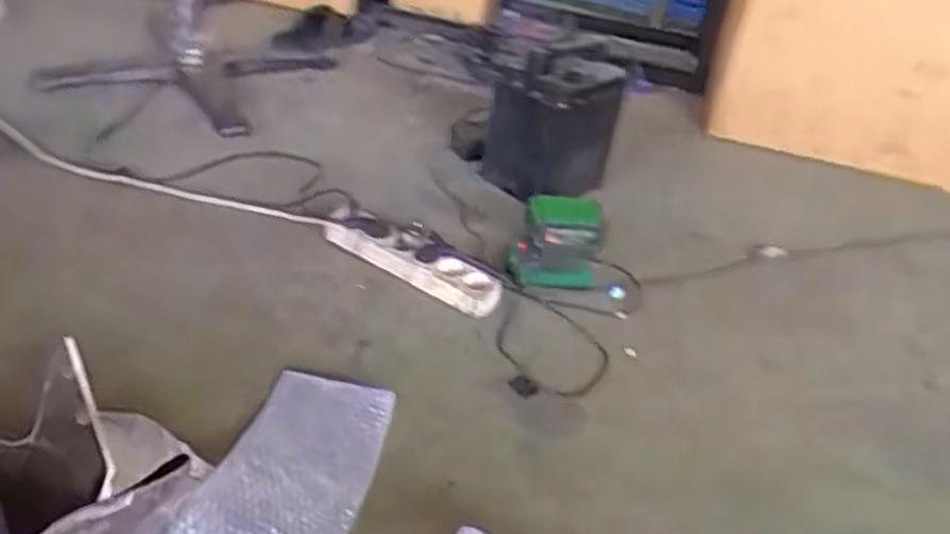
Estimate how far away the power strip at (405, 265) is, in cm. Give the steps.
Edge pixels: (331, 214), (499, 304)
True span ≈ 27.9 cm
Span in the image = √((499 - 331)² + (304 - 214)²) = 191 px
Focal length ≈ 790 px
Distance = focal length · true span / span in the image = 790 · 27.9 / 191 = 115.4 cm
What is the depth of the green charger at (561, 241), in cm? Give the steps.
Edge pixels: (510, 246), (600, 245)
True span ≈ 13.4 cm
Span in the image = √((600 - 510)² + (246 - 245)²) = 90 px
Distance = focal length · true span / span in the image = 790 · 13.4 / 90 = 117.6 cm
